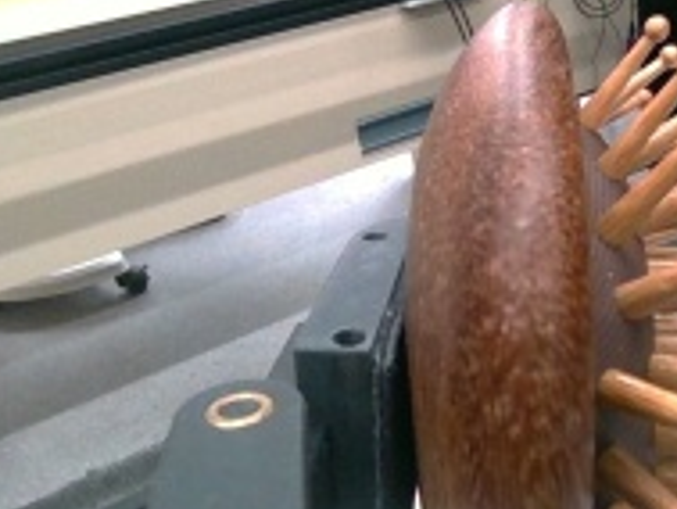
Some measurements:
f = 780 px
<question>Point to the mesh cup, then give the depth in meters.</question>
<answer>No mesh cup in view, so I can't say.</answer>
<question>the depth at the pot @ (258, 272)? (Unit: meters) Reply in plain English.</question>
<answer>This photo doesn't show any pot.</answer>
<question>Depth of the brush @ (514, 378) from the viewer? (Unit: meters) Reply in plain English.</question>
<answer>Maybe 0.06 m.</answer>
